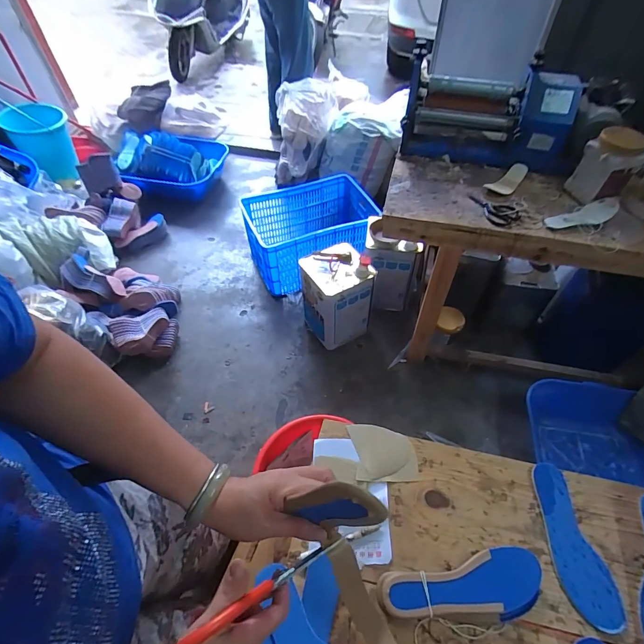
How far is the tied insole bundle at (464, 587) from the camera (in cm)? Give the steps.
Edge pixels: (378, 583), (541, 583)
Actual size ≈ 23.3 cm
Size in pixels = 541 - 378 = 163 px
Focal length ≈ 370 px
Distance = focal length · actual size / size in pixels = 370 · 23.3 / 163 = 52.9 cm
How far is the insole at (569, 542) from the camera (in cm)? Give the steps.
Edge pixels: (533, 467), (614, 634)
Actual size ≈ 29.2 cm
Size in pixels = √((614 - 533)² + (634 - 467)²) = 186 px
Distance = focal length · actual size / size in pixels = 370 · 29.2 / 186 = 58.1 cm
